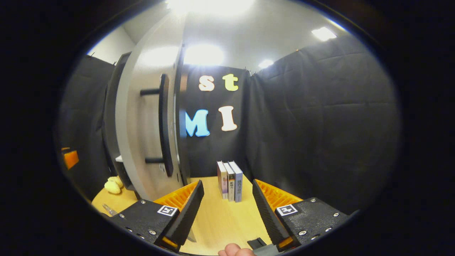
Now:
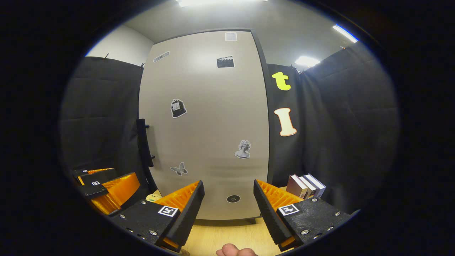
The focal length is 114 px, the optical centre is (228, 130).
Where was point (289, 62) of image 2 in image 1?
[244, 64]
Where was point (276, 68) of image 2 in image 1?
[228, 70]
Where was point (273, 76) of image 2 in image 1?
[223, 77]
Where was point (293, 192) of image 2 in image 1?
[219, 175]
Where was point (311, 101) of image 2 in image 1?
[255, 101]
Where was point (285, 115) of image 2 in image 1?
[228, 112]
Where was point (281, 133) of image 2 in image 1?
[222, 128]
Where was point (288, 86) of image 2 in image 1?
[236, 87]
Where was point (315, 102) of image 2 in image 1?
[258, 102]
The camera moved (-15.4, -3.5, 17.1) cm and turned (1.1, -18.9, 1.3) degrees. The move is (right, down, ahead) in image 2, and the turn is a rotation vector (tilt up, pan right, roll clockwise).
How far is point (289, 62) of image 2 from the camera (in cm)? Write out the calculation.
In image 1: (244, 64)
Lens distortion: too large to triangulate
Estimated depth ≈ 105.8 cm
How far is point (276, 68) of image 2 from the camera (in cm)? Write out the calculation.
In image 1: (228, 70)
Lens distortion: too large to triangulate
Estimated depth ≈ 102.0 cm
